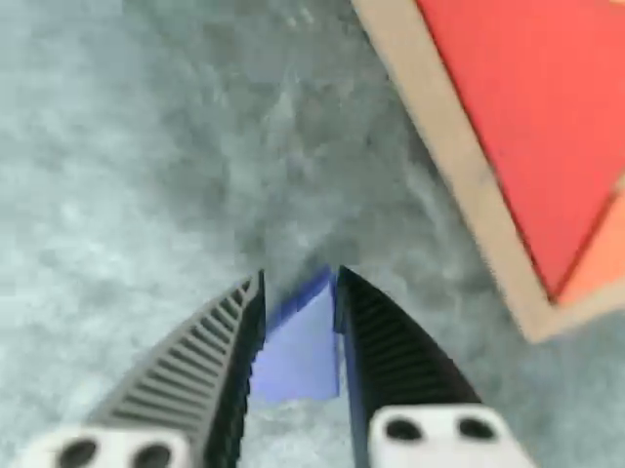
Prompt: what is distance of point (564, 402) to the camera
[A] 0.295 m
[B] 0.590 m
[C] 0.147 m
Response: C

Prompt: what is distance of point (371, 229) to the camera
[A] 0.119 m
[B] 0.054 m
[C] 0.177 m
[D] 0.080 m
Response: A

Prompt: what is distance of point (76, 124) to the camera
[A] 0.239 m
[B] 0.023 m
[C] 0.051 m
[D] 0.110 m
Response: D

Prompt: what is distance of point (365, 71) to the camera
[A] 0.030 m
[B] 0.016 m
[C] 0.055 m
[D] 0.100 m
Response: D

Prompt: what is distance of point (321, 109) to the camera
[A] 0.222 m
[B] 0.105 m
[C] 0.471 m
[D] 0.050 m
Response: B

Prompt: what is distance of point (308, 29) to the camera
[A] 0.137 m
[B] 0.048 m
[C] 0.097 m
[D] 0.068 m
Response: C

